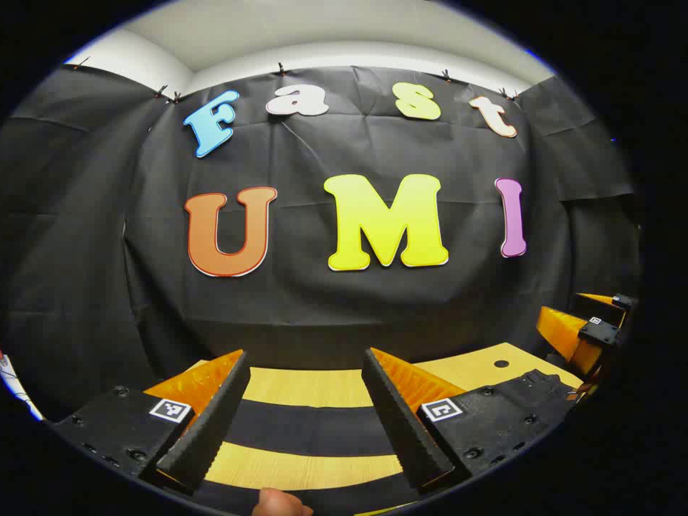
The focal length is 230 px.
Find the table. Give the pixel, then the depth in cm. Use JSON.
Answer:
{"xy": [313, 388], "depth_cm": 46.2}

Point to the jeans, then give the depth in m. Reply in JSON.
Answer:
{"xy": [313, 429], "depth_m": 0.296}

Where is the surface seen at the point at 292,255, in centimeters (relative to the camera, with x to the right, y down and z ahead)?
(-13.9, -0.8, 60.3)

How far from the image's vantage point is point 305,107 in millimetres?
636

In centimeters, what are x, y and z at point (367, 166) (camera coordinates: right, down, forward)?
(7.9, -31.6, 65.2)

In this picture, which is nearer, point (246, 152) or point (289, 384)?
point (289, 384)

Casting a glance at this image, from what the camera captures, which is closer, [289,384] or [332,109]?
[289,384]

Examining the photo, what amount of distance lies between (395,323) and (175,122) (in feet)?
3.73

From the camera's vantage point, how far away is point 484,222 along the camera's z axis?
2.061ft

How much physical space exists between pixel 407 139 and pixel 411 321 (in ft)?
2.18

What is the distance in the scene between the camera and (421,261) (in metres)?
0.63

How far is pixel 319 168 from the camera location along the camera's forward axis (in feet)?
2.07

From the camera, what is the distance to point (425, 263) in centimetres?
63.1

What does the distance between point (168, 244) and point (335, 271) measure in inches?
20.65

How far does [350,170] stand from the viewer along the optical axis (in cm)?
64.5

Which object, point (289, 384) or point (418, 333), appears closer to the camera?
point (289, 384)

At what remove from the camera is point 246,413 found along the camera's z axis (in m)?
0.31

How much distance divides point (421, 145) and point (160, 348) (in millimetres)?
1192

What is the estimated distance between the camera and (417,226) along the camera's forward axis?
63.9 centimetres
